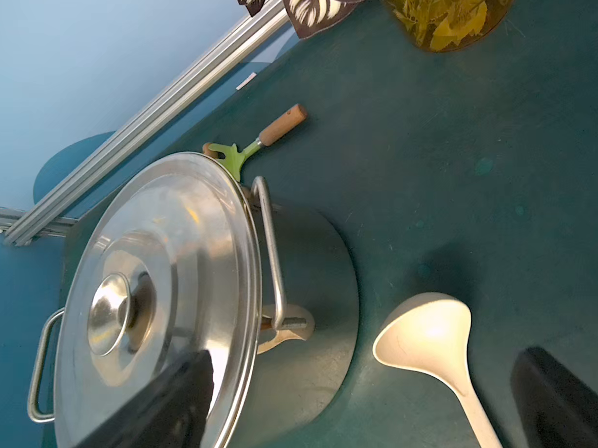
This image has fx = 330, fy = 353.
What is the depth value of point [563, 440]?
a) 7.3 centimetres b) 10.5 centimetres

a) 7.3 centimetres

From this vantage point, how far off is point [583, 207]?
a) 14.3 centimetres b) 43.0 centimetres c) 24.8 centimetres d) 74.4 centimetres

c) 24.8 centimetres

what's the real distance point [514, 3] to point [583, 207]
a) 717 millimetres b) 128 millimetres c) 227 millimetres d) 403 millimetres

c) 227 millimetres

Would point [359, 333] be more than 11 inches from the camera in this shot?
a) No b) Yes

b) Yes

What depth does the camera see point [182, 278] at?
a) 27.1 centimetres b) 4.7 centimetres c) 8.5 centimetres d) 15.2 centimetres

a) 27.1 centimetres

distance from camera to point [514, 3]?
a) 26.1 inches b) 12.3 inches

b) 12.3 inches

